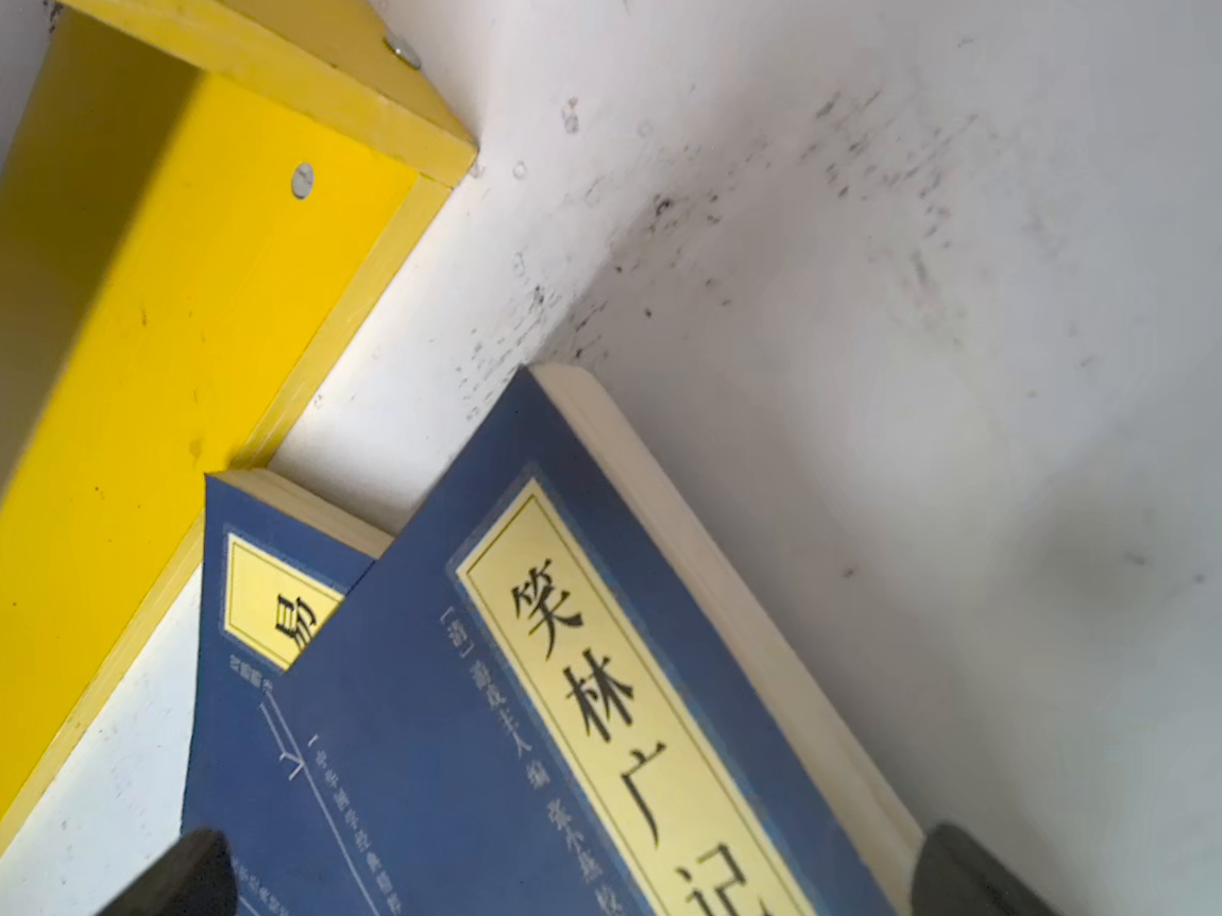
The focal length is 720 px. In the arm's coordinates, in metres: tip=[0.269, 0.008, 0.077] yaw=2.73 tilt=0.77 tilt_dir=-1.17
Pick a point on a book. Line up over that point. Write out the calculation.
Book: pixel (575, 843)
Going straight down, the gripper lands at: (681, 776)
Offset right in the picture ≈ -0.024 m
Offset up in the picture ≈ -0.018 m
Picture right, in the arm's axes = (cos(yaw), sin(yaw)) = (cos(2.73), sin(2.73)) = (-0.916, 0.400)
Picture up, in the arm's axes = (-sin(yaw), cos(yaw)) = (-0.400, -0.916)
Move = offset right × picture right + offset up × picture up = -0.024 × (-0.916, 0.400) + (-0.018) × (-0.400, -0.916) = (0.029, 0.007) m
Goal = tip + move = (0.269, 0.008) + (0.029, 0.007) = (0.298, 0.015) m
Distance to move = √(0.029² + 0.007²) = 0.030 m
Lined up already (within 0.02 m)? 0.030 ≥ 0.02, so no
